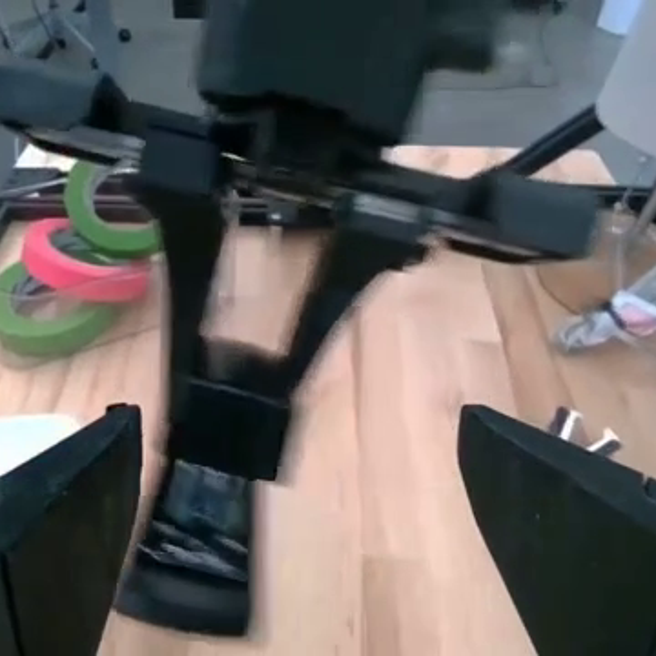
How far ahead, along the approach direction, is the red tape roll from the gripper fingers (mm)? No need to be exact. Leave out the unit.
Answer:
414
Relative to the gripper, how far over to the left or right is the red tape roll (mm)? No need to be exact.
Answer:
left by 149
